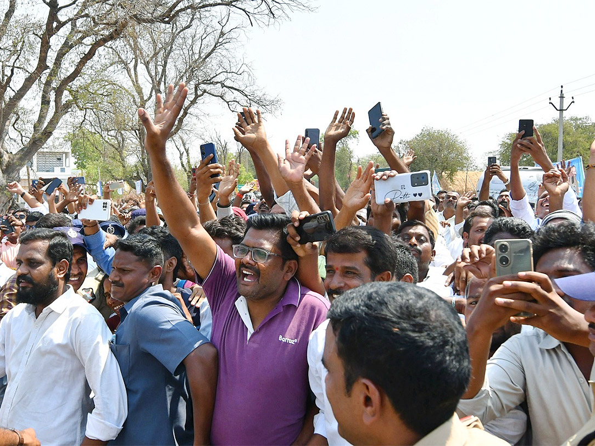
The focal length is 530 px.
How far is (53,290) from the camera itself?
110 inches

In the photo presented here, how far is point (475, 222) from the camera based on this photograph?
4.55 meters

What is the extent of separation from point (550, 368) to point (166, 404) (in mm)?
1632

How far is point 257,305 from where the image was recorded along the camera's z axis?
2.48m

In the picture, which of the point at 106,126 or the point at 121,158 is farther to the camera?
the point at 121,158

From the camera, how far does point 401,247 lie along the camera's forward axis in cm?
313

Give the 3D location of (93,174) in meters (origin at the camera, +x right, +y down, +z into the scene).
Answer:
(-20.22, -4.77, 52.58)

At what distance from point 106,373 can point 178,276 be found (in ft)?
5.47

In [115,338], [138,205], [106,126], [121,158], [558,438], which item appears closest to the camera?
[558,438]

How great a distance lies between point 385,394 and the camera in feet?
4.31

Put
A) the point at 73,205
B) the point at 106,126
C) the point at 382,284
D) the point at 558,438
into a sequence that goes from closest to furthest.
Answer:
the point at 382,284 < the point at 558,438 < the point at 73,205 < the point at 106,126

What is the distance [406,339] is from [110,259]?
11.0 ft

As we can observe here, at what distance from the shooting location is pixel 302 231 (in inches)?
98.9

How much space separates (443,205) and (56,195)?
769 centimetres

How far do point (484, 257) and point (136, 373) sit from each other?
1675mm

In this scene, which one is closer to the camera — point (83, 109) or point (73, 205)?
point (73, 205)

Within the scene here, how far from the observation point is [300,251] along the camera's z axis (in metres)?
2.58

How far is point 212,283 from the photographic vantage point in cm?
262

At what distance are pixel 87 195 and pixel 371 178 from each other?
3155 mm

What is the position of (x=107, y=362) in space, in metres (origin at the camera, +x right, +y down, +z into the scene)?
(-0.86, 0.64, 2.42)

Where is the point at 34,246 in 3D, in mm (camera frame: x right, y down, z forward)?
(-1451, 129, 2918)

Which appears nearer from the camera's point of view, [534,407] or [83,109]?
[534,407]

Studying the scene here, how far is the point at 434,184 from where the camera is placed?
10.7 meters
